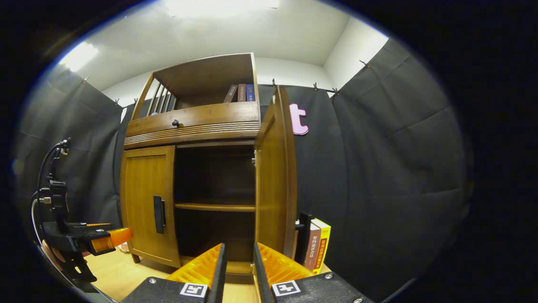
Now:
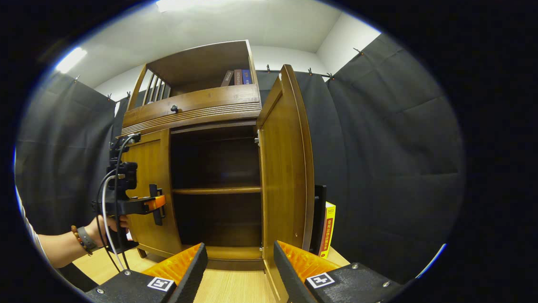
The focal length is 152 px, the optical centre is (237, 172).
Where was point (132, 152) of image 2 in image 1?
[136, 163]
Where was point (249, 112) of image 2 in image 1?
[248, 131]
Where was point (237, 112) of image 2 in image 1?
[237, 130]
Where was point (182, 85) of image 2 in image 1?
[188, 97]
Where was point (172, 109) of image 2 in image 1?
[174, 123]
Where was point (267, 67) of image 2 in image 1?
[273, 81]
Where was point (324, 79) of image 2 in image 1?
[329, 95]
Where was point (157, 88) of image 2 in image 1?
[163, 98]
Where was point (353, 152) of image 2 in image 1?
[354, 170]
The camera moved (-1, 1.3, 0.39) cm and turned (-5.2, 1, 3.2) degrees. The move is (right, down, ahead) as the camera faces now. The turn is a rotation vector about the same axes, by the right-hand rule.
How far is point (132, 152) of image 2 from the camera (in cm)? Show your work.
Same point in image 1: (136, 163)
Lens distortion: too large to triangulate
Depth by eye ≈ 27.8 cm
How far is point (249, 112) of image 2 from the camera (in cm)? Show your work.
Same point in image 1: (248, 131)
Lens distortion: too large to triangulate
Depth by eye ≈ 25.5 cm
